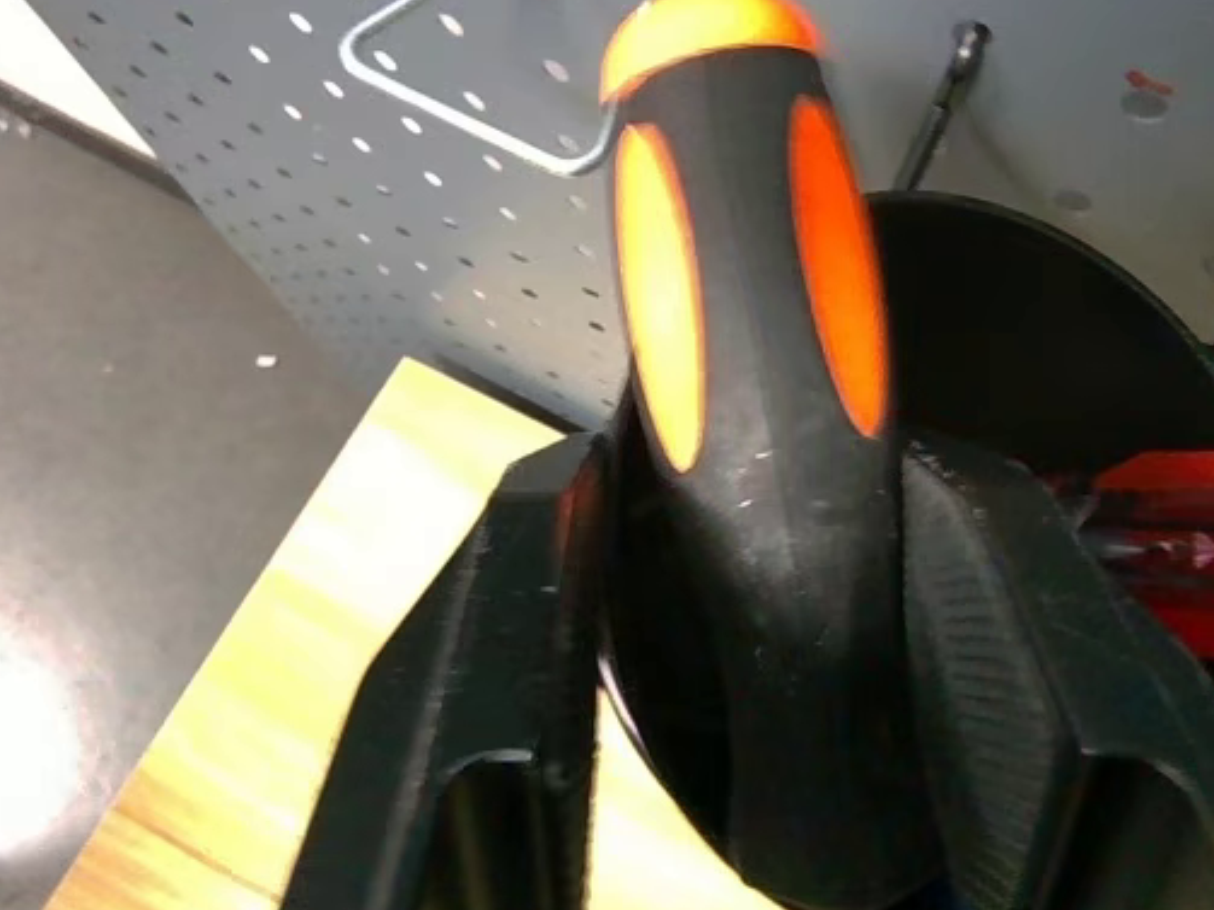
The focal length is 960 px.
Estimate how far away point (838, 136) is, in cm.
10.0
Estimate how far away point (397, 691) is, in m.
0.07
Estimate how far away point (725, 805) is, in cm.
10.1
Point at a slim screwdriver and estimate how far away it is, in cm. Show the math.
Position in the image: (751, 469)
Edges: (658, 463), (892, 433)
Size in pixels = sqrt((892 - 658)**2 + (463 - 433)**2) = 236 px
Actual size ~ 2.3 cm
Depth = focal length * actual size / size in pixels = 960 * 2.3 / 236 = 9.4 cm
